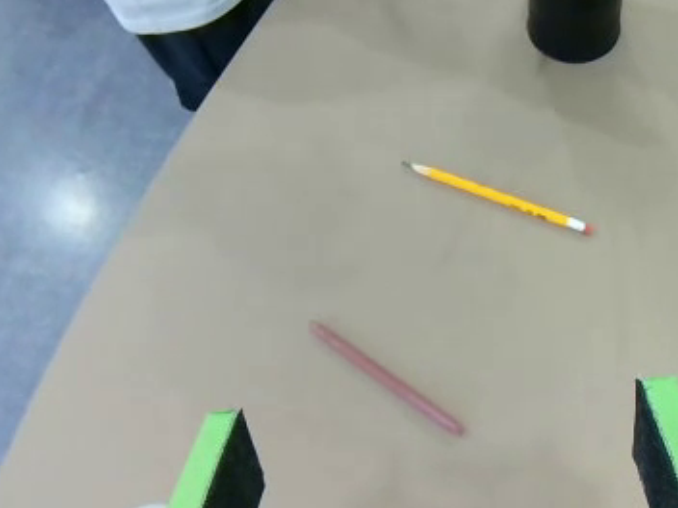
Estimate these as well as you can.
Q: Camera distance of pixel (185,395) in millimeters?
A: 557 mm
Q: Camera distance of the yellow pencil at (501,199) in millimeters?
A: 529 mm
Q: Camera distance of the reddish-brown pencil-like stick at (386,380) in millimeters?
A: 513 mm
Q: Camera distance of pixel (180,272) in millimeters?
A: 592 mm
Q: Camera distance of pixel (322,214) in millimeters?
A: 572 mm
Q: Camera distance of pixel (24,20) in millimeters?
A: 2178 mm
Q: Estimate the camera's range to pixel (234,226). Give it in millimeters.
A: 591 mm
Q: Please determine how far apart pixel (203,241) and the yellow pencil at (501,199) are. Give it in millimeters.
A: 253 mm
